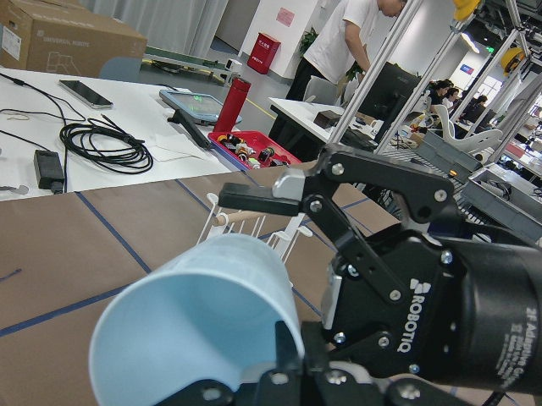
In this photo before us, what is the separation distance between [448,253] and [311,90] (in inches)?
105.94

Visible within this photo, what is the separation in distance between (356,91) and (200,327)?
1.249 m

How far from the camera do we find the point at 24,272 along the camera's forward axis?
54.0 centimetres

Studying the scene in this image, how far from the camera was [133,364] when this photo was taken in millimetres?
162

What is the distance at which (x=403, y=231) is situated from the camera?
0.187 meters

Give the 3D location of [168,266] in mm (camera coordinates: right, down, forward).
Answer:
(-42, 25, 157)

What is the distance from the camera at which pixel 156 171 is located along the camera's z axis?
1.060 metres

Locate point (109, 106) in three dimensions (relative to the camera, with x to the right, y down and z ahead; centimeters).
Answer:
(-51.2, -30.7, 123.1)

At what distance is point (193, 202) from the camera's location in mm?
873

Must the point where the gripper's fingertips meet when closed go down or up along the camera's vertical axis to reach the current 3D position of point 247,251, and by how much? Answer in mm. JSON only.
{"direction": "up", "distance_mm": 36}

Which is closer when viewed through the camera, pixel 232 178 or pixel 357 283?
pixel 357 283

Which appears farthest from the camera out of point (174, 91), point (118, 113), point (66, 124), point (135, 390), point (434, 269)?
point (174, 91)

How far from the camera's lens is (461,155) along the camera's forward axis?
2.229 m

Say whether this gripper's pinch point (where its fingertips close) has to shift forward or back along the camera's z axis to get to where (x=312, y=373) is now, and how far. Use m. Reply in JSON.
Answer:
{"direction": "back", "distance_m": 0.038}

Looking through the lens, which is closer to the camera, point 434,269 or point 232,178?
point 434,269

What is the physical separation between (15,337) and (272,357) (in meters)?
0.418

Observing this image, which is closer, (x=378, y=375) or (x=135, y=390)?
(x=135, y=390)

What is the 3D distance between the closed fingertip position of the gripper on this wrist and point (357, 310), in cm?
4.0

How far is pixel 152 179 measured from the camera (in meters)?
1.021

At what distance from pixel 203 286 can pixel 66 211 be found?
56.2 centimetres

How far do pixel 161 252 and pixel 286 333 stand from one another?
0.589 m

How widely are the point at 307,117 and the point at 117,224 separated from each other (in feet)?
5.606

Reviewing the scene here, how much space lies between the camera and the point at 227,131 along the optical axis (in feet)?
4.674

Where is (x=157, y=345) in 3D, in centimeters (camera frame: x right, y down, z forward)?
(-5.2, 6.3, 17.6)

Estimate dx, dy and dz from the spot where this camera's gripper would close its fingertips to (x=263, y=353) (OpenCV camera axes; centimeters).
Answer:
(-1.7, 1.6, 3.2)

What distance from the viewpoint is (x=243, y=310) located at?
21.2 cm

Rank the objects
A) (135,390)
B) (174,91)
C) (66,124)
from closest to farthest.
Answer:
1. (135,390)
2. (66,124)
3. (174,91)
